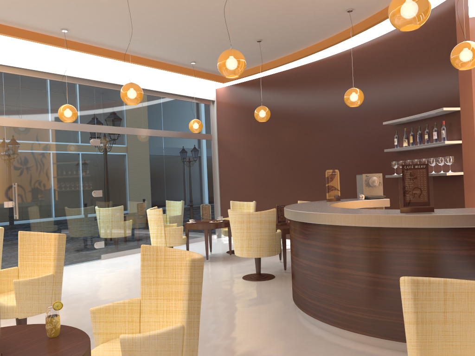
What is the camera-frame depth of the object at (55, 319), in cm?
204.8
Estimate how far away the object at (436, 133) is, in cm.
582.7
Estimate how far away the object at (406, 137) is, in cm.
645.0
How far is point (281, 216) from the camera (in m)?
6.626
